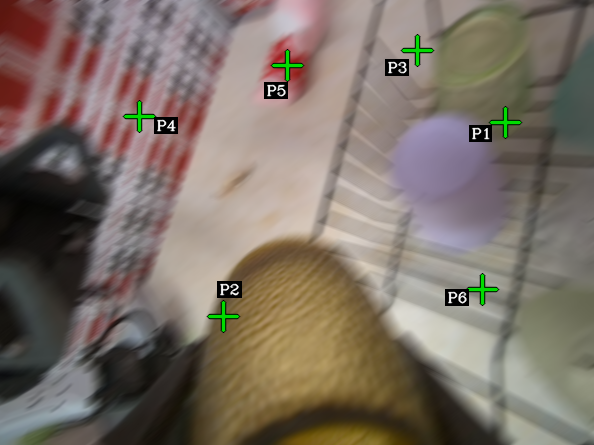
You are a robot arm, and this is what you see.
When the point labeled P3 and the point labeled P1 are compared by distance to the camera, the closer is the point labeled P1.
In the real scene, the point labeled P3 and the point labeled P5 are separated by 7.9 inches, point to point.
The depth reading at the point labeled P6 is 10.1 inches.
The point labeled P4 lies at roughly 24.5 inches from the camera.
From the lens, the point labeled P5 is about 16.4 inches away.
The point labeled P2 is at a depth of 3.1 inches.
